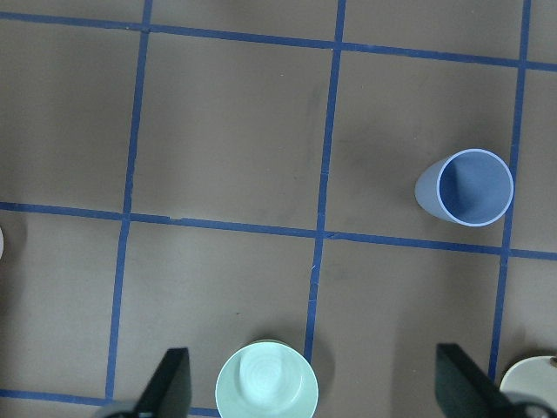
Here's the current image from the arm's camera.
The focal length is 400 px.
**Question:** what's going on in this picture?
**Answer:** a robot gripper is above a grey-brown surface marked with a grid of blue lines, with a blue cup, a round mint-green dish and parts of some white items at the edges.

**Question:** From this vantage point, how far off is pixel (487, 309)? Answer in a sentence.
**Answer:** The distance from the camera to pixel (487, 309) comes out to 51.1cm.

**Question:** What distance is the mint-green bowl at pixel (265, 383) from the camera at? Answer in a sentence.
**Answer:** The picture puts the mint-green bowl at pixel (265, 383) at a depth of 51.0cm.

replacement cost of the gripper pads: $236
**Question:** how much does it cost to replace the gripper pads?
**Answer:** $236

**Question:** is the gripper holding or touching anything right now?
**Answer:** no, it doesn't look like the gripper is holding anything.

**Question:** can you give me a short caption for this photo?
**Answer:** a blue cup and a mint-green dish on a surface with blue grid lines.

